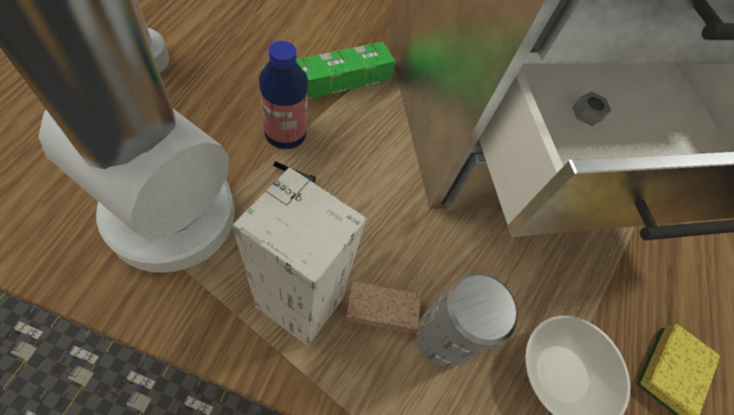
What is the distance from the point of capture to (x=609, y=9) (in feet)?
0.997

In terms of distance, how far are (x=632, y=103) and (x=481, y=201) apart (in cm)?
21.1

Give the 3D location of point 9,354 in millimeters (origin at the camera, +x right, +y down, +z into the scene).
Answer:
(-964, 398, 1163)

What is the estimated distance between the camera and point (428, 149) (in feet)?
1.834

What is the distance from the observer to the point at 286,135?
1.825 feet

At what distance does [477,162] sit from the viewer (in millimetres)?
462

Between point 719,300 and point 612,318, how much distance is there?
0.538 feet

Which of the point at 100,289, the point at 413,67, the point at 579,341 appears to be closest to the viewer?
the point at 100,289

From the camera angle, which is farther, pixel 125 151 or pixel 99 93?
pixel 125 151

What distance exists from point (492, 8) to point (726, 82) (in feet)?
1.105

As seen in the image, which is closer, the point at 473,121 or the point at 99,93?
the point at 99,93

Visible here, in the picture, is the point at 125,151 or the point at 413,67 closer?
the point at 125,151

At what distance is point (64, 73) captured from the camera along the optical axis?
263 mm

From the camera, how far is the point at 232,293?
479 mm

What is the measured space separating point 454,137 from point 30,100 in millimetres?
547

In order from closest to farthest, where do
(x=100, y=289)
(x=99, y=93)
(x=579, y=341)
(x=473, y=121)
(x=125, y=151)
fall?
(x=99, y=93) → (x=125, y=151) → (x=473, y=121) → (x=100, y=289) → (x=579, y=341)

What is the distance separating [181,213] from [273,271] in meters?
0.143

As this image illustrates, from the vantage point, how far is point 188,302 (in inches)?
18.45

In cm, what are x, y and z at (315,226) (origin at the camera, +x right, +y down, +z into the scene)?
(-3.7, 1.3, 30.7)

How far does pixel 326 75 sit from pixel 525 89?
12.34 inches

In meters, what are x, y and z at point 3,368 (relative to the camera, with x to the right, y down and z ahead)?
(-0.964, 0.428, 1.146)

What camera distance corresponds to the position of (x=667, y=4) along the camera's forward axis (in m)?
0.308

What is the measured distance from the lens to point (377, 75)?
2.134ft
